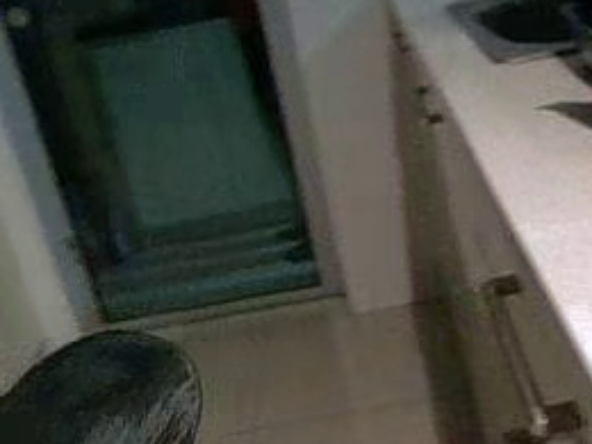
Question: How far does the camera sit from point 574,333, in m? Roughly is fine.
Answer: Maybe 0.38 m.

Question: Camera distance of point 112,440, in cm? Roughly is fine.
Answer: 8 cm from the camera.

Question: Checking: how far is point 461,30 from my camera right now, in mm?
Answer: About 1098 mm from the camera.

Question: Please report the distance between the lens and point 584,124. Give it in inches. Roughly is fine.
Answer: The camera is 26 in from point 584,124.

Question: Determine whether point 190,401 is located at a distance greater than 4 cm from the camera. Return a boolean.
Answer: True

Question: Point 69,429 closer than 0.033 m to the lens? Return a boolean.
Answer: False

